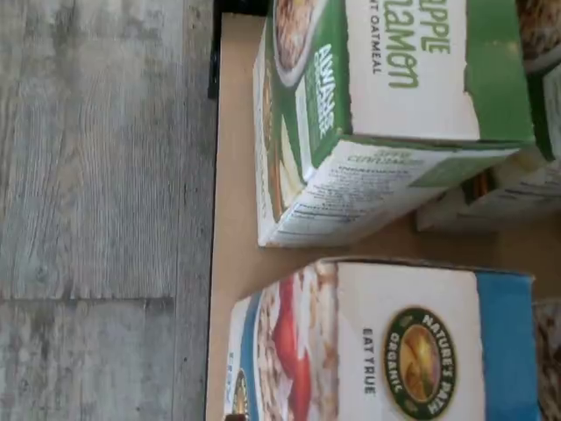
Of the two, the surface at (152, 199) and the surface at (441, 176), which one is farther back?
The surface at (152, 199)

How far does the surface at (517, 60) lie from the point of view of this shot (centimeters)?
17.4 centimeters

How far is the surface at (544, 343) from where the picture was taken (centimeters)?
22.9 centimeters

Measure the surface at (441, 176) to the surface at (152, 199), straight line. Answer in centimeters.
28.6 centimeters

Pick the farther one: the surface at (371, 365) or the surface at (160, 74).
The surface at (160, 74)

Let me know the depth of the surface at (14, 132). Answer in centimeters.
42.6 centimeters

